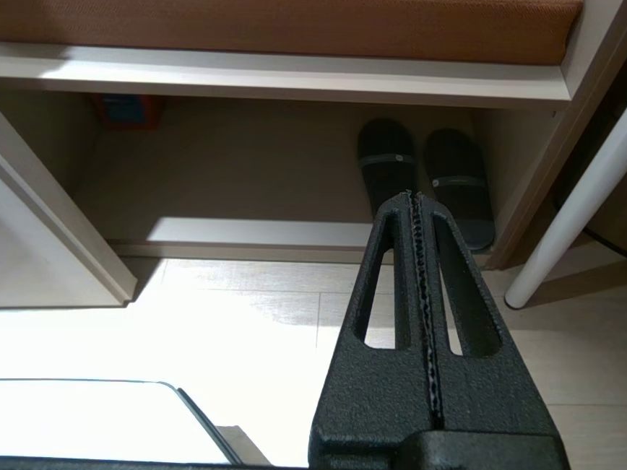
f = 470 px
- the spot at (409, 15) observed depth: 49.4 cm.
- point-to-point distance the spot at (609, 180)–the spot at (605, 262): 41.3 cm.
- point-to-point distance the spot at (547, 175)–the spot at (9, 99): 76.9 cm.
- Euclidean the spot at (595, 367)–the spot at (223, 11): 76.5 cm.
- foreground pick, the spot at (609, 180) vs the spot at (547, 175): The spot at (609, 180).
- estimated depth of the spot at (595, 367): 73.1 cm.
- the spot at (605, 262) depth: 82.5 cm.
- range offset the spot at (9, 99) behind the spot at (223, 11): 20.4 cm.
